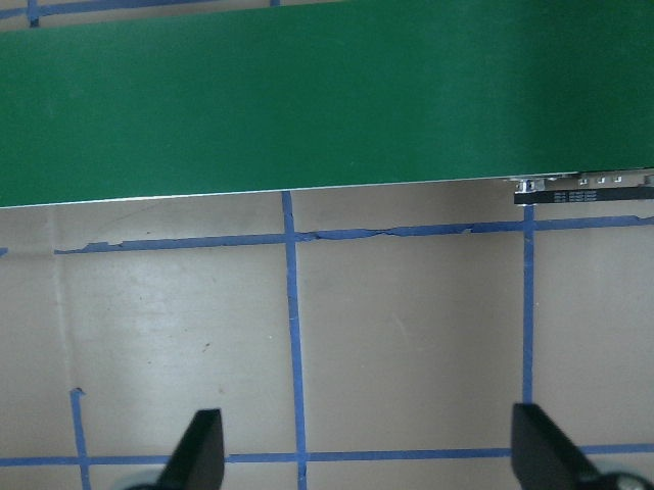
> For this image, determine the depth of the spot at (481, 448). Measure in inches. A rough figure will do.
Roughly 20 inches from the viewpoint.
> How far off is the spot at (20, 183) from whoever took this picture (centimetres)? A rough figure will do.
42 centimetres.
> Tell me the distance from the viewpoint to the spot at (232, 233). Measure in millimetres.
It's about 487 millimetres away.
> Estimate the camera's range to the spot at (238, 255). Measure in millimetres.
Its depth is about 489 millimetres.
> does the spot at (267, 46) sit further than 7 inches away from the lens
yes
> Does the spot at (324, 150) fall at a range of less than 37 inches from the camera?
yes
